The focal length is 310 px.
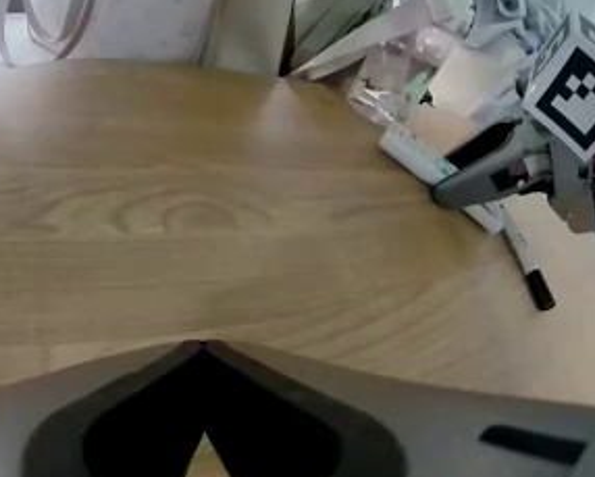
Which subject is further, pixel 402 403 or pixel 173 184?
pixel 173 184

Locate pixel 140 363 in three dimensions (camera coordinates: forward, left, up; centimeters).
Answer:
(8.7, 4.6, -4.1)

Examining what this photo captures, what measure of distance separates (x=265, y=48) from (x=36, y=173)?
302mm

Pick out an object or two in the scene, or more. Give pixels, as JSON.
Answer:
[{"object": "black-tipped pen", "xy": [531, 265]}]

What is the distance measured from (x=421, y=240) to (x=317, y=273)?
0.11 metres

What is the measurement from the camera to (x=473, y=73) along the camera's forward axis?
0.64m

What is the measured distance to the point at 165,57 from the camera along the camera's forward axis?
278mm

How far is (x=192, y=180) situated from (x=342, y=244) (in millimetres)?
109

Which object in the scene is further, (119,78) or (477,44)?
(477,44)

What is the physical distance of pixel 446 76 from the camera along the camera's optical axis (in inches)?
27.88

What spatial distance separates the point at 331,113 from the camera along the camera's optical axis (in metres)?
0.34

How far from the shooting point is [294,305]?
0.17m

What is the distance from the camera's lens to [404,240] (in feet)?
0.83

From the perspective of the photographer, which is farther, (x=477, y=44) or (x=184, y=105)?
(x=477, y=44)

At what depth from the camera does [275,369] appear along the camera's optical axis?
3.75 inches

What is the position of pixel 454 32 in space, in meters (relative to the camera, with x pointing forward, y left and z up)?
(0.291, -0.180, 0.205)

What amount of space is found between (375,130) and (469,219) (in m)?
0.14

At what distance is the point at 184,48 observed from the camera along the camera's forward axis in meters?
0.28
